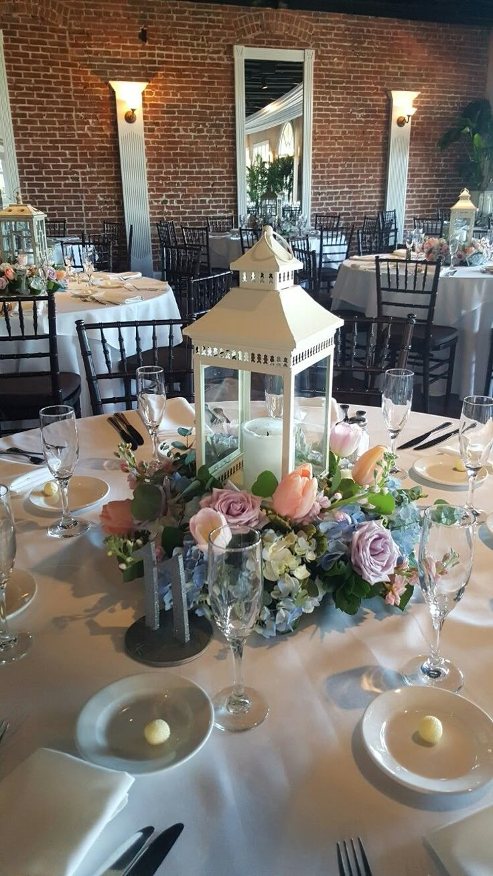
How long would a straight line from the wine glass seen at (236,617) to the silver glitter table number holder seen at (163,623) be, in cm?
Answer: About 21.1 centimetres.
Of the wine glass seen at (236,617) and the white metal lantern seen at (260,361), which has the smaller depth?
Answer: The wine glass, it seems.
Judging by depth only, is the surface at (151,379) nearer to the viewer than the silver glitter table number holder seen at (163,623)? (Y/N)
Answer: N
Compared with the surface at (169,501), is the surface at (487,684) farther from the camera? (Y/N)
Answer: N
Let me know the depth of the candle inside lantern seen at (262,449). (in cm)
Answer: I'd say 124.1 centimetres.
